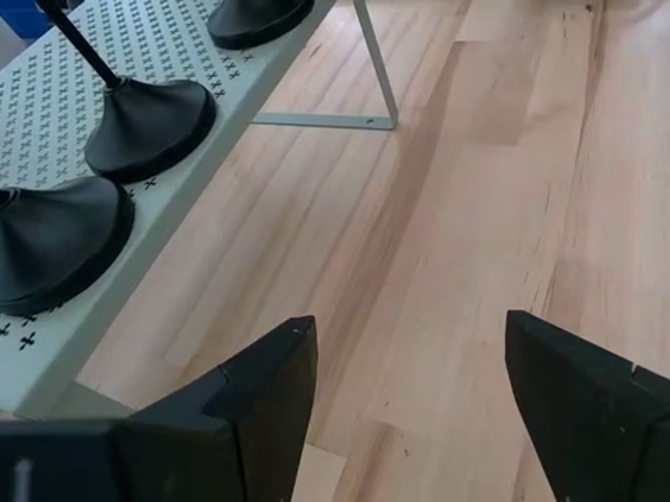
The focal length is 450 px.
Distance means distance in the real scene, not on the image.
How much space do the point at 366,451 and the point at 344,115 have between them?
0.311 m

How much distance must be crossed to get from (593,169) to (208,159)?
0.276m

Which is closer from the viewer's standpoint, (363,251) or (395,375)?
(395,375)

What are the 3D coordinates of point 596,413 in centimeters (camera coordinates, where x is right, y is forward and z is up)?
(4.1, 6.7, -2.6)

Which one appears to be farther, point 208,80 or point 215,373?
point 208,80

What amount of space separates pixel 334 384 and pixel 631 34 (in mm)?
413

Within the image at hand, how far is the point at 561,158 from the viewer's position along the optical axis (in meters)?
0.339

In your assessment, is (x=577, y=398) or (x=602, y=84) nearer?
(x=577, y=398)

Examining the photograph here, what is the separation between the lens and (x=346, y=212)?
37.1cm

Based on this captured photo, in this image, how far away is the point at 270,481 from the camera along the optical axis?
0.074 m

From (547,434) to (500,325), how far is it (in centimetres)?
20.5

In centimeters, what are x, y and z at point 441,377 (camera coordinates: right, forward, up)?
(6.5, 27.0, -7.7)

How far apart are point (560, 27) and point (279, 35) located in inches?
12.79

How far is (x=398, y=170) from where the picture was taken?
0.382 m

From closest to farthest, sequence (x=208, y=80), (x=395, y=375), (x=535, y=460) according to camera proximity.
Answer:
(x=535, y=460)
(x=208, y=80)
(x=395, y=375)

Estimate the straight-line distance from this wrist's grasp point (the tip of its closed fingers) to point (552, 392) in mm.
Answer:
35

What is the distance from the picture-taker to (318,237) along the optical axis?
364 mm

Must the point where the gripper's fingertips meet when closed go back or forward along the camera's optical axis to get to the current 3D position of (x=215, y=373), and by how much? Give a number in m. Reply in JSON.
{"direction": "back", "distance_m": 0.033}

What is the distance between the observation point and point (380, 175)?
38.5 cm

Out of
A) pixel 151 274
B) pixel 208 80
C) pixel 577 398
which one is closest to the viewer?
pixel 577 398

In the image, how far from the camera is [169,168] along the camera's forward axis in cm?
21.2

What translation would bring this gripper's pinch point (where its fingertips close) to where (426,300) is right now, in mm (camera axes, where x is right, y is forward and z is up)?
(43, 195, -14)

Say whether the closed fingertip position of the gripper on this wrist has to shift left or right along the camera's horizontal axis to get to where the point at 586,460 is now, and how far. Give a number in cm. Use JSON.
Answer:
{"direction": "right", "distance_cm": 2.2}

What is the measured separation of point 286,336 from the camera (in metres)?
0.090

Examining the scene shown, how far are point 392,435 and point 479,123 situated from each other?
10.62 inches

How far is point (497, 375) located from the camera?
260mm

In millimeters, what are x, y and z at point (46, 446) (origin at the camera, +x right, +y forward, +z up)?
(-23, 37, -16)
